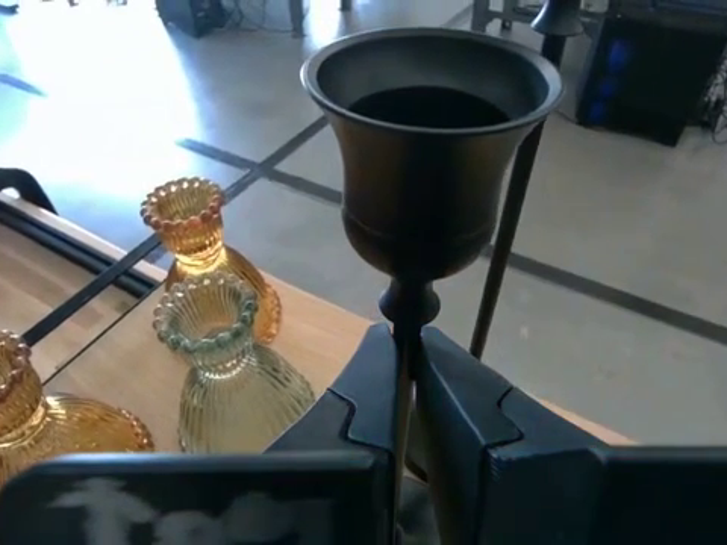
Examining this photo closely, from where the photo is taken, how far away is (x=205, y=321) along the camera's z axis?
0.18 meters

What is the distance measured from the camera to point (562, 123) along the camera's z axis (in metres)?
2.37

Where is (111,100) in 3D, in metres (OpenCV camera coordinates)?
(-1.353, -0.923, 2.621)

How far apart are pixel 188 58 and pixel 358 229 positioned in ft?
10.90

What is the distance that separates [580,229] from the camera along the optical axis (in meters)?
1.84

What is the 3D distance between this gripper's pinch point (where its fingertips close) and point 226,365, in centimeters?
11.2

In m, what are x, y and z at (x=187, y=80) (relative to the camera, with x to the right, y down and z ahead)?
(-0.994, -1.080, 2.756)

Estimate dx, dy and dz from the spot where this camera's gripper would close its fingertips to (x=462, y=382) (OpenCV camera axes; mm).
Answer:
(4, 0, -33)

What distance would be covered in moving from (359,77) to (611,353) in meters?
1.57

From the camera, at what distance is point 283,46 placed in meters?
3.05

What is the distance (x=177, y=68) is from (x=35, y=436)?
3111mm

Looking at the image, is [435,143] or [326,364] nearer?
[435,143]

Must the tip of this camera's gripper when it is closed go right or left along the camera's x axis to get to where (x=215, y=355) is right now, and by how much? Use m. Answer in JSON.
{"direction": "left", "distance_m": 0.066}

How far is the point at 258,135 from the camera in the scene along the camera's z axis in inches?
91.88

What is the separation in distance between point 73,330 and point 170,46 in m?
3.35

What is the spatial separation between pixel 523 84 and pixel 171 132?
2559mm

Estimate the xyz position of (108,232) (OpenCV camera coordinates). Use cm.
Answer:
(-97.4, -15.3, 187.4)

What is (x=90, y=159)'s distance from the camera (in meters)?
2.23

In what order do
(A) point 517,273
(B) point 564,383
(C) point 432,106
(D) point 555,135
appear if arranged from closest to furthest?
(C) point 432,106, (B) point 564,383, (A) point 517,273, (D) point 555,135

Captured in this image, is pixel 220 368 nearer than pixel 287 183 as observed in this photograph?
Yes

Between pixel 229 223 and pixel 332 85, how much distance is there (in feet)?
6.17

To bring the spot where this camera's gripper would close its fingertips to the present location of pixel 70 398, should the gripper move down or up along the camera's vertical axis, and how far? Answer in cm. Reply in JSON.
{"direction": "down", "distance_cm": 3.6}

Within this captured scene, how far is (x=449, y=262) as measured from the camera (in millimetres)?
89

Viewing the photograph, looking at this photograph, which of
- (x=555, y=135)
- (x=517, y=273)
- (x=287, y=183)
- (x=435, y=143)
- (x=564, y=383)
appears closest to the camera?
(x=435, y=143)

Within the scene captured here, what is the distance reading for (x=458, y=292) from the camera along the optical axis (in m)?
1.64

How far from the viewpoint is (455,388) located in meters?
0.07

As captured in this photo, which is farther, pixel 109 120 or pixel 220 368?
pixel 109 120
